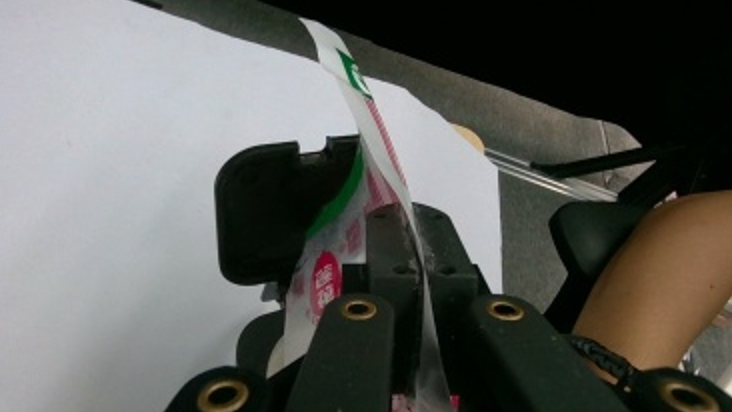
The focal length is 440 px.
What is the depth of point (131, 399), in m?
0.239
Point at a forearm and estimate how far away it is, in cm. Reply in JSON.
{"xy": [683, 263], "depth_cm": 32.9}
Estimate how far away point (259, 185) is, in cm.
16.1
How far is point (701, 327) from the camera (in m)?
0.311
